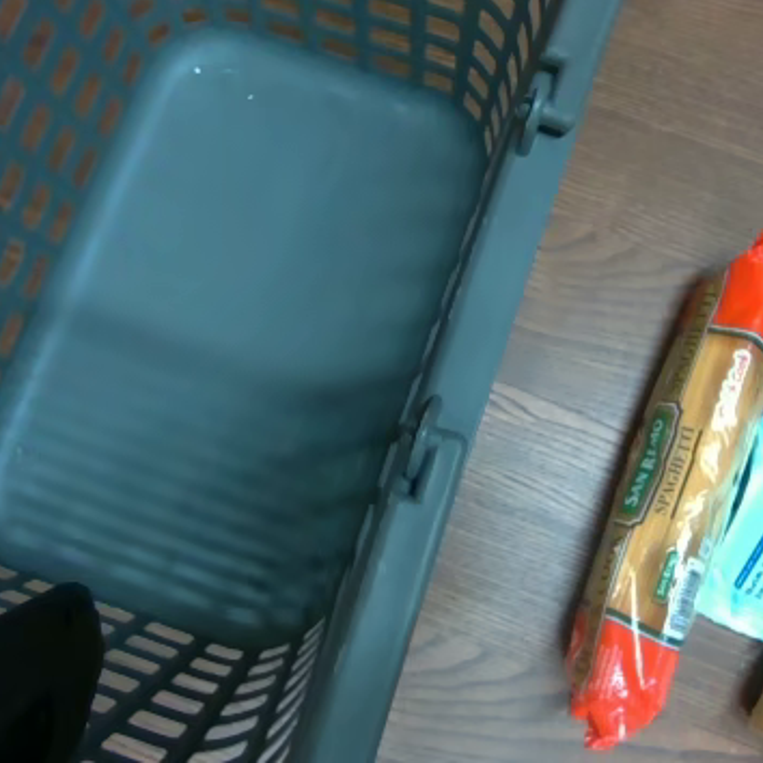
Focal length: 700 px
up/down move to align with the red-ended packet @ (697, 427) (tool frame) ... 0.134 metres down.
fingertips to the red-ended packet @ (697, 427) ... 0.344 metres.
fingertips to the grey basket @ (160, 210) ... 0.418 metres.
